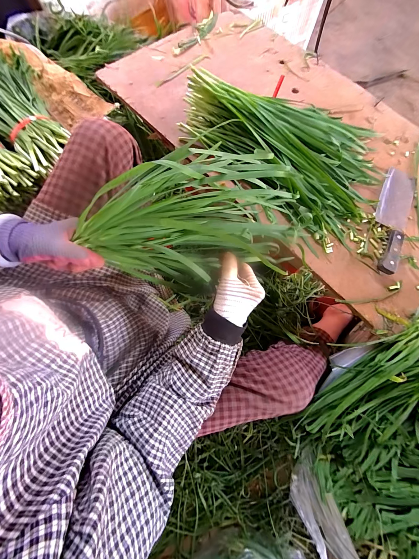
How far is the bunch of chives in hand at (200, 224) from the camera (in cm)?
31.8
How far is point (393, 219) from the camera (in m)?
0.460
